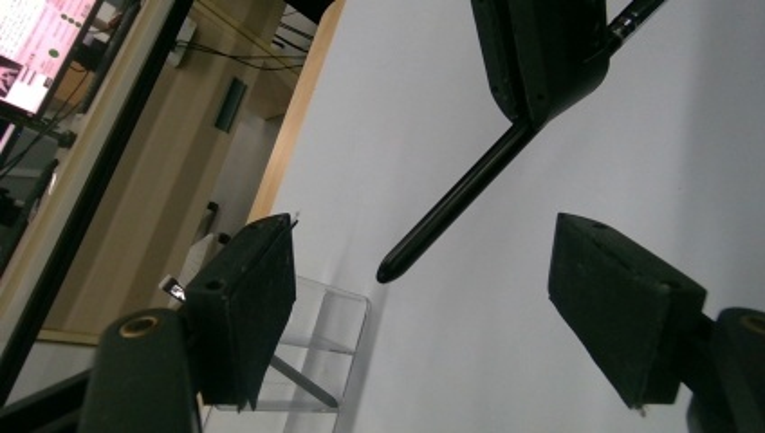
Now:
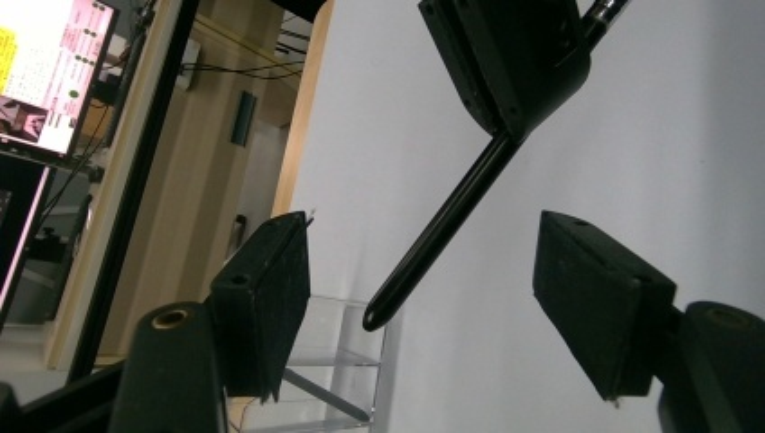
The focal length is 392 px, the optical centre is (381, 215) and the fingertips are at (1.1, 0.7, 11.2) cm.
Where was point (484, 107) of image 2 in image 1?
[511, 94]
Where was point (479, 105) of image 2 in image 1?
[506, 92]
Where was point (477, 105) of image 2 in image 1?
[504, 92]
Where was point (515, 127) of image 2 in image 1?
[538, 113]
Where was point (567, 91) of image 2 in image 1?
[587, 88]
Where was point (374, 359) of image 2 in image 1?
[349, 348]
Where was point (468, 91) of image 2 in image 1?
[499, 77]
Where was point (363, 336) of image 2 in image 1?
[341, 323]
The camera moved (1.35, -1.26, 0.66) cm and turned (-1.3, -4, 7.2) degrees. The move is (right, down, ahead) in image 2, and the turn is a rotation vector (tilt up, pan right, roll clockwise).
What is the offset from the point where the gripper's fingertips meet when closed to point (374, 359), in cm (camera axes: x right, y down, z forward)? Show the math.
Match in image 1: (349, 348)
Lens distortion: small
With the camera's turn undone = (349, 348) rotated by (1.3, 4, -7.2) degrees = (393, 339)
Disparity in y = 339 - 359 = -20 px
Pixels from centre = 339 - 215 = 124 px
Depth = (focal length × move down - pixels from centre × move ahead) / disparity = (392 × (-1.26) - 124 × 0.66) / (-20) = (-493.92 - 81.84) / (-20) = -575.76 / (-20) = 28.8 cm
Right of the camera = (x - centre x) × depth / focal length = (374 - 381) × 28.8 / 392 = -0.5 cm
Down from the camera = (y - centre y) × depth / focal length = (359 - 215) × 28.8 / 392 = 10.6 cm
From the fingertips = (right, down, depth) - fingertips = (-0.5, 10.6, 28.8) - (1.1, 0.7, 11.2) = (-1.6, 9.9, 17.6) cm
Is that point where the fingertips would close? no
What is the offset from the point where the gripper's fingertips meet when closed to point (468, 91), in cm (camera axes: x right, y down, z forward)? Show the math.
Match in image 1: (499, 77)
Lens distortion: small
With the camera's turn undone = (499, 77) rotated by (1.3, 4, -7.2) degrees = (511, 48)
Disparity in x = 511 - 468 = 43 px
Pixels from centre = 511 - 381 = 130 px
Depth = (focal length × move right - pixels from centre × move ahead) / disparity = (392 × 1.35 - 130 × 0.66) / 43 = (529.2 - 85.8) / 43 = 443.4 / 43 = 10.3 cm
Right of the camera = (x - centre x) × depth / focal length = (468 - 381) × 10.3 / 392 = 2.3 cm
Down from the camera = (y - centre y) × depth / focal length = (91 - 215) × 10.3 / 392 = -3.3 cm
From the fingertips = (right, down, depth) - fingertips = (2.3, -3.3, 10.3) - (1.1, 0.7, 11.2) = (1.2, -4.0, -0.9) cm
Is that point where the fingertips would close? no
